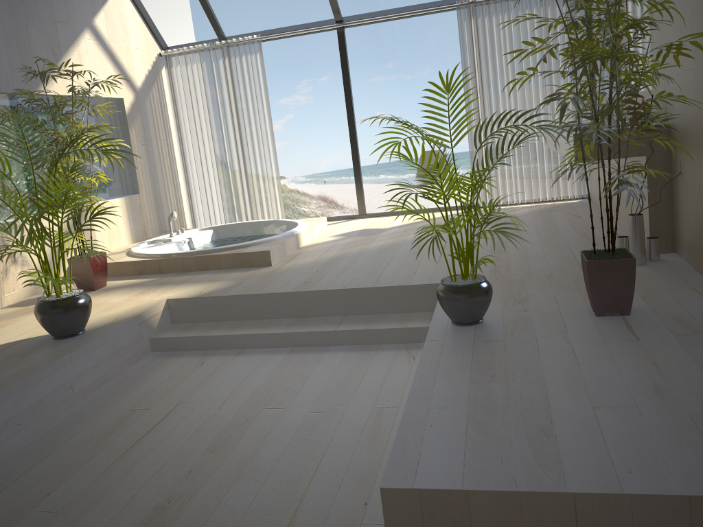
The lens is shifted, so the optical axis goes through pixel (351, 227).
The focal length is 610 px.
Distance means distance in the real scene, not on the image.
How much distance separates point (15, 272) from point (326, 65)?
12851mm

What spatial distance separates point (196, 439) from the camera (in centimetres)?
259

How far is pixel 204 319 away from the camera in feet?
13.1

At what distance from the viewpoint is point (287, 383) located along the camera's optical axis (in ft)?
10.1

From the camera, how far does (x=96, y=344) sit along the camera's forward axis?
3325 mm

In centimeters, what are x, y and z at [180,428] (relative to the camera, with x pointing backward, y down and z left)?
(-271, 90, 76)

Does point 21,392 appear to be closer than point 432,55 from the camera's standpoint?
Yes

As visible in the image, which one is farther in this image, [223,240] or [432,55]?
[432,55]

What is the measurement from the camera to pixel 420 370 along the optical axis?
2362 millimetres

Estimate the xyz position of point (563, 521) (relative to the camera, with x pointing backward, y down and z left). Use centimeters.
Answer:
(-152, 73, -53)

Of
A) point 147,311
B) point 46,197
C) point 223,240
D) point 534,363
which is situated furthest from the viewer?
point 223,240

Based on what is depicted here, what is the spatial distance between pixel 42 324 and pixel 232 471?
1.67 m

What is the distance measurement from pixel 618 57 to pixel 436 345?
1.45 meters

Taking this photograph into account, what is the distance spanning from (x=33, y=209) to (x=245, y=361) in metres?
1.48

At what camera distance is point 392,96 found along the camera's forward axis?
16508 mm

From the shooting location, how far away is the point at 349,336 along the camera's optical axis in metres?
3.50

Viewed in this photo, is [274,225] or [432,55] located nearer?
[274,225]

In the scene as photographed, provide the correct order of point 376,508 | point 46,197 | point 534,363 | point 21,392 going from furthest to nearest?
point 46,197
point 21,392
point 534,363
point 376,508

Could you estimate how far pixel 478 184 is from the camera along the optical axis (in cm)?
265

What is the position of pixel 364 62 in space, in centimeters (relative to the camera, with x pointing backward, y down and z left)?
(-1641, -444, -34)

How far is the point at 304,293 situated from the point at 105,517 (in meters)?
1.90

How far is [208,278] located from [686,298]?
3148 millimetres

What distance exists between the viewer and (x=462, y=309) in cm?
273
